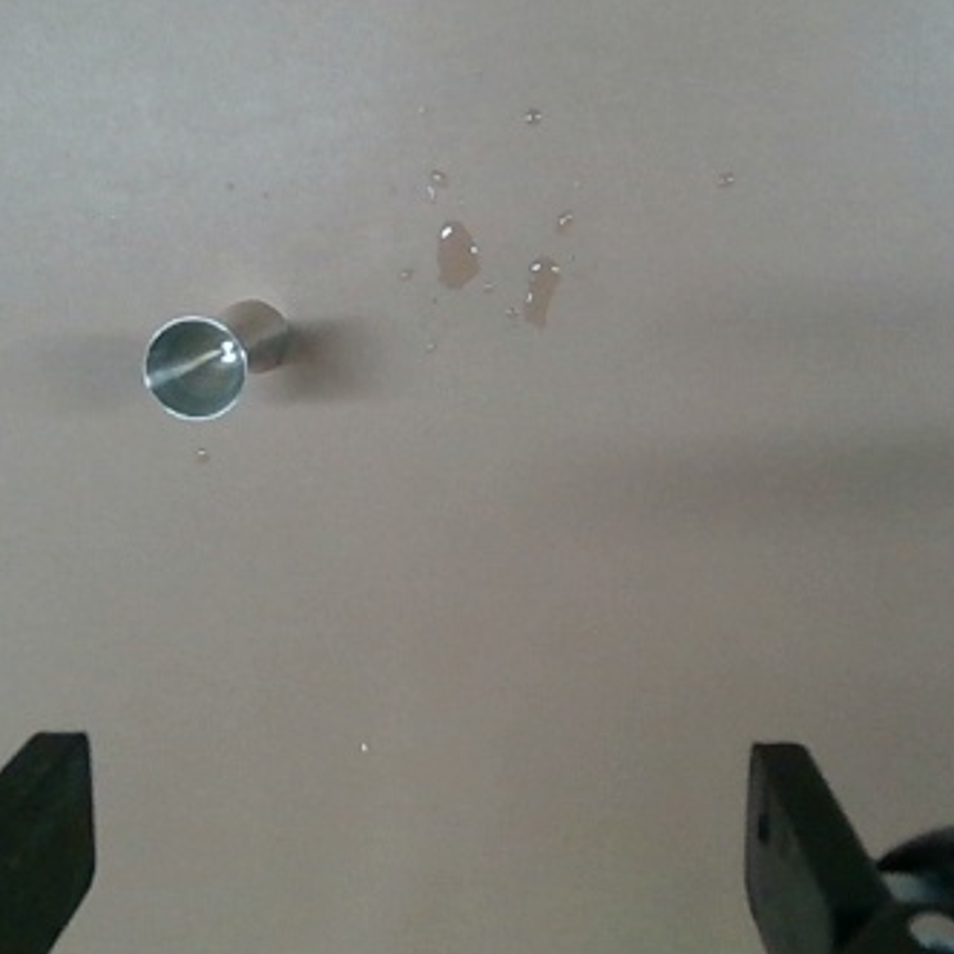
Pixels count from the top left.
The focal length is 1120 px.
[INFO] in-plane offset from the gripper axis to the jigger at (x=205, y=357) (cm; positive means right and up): -12.7, 3.9
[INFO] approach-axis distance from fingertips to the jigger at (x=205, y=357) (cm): 37.2
